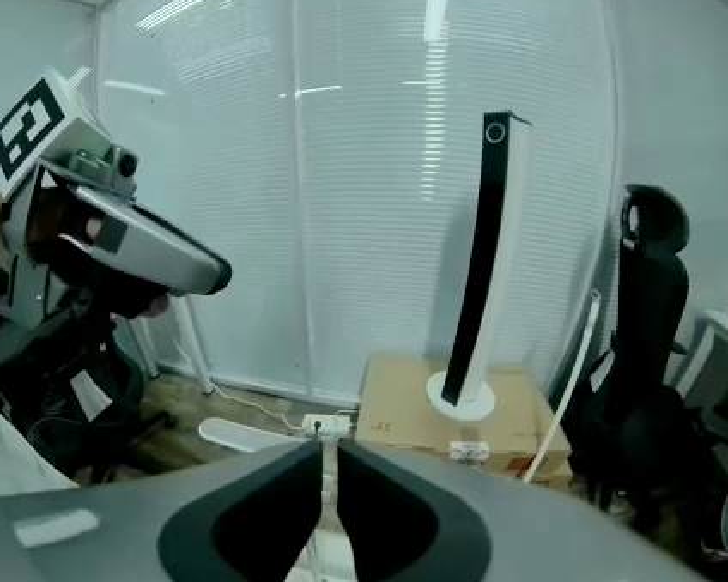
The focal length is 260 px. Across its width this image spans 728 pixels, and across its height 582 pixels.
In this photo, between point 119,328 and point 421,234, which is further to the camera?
point 119,328

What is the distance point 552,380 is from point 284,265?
133.8 cm

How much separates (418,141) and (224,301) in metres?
1.075

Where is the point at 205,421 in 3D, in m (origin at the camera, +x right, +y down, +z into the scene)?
(-0.806, 0.672, 1.088)

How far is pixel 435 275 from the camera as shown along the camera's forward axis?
3.264ft

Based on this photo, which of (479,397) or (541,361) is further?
(541,361)

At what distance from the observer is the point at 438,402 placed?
2.750 ft

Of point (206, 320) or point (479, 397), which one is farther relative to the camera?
point (206, 320)

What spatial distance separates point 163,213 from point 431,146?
1197 mm

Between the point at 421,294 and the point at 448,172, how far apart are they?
45.8 cm

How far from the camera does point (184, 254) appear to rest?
0.388ft

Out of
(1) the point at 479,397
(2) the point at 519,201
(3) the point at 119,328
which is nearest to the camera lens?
(2) the point at 519,201

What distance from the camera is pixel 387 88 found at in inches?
30.79

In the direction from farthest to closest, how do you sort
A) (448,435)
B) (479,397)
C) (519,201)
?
(479,397) → (448,435) → (519,201)

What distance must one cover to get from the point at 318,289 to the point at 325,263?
118mm

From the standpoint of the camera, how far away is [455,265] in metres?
0.971

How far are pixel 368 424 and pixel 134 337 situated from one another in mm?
1509

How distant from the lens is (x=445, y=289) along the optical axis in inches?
39.70

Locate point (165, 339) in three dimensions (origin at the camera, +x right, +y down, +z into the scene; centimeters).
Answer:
(-122.1, 28.6, 131.6)

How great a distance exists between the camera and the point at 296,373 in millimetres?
1256

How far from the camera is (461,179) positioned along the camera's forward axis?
865 millimetres

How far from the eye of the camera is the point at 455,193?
2.902 feet

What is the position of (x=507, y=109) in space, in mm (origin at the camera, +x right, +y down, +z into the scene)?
(499, -617, 757)
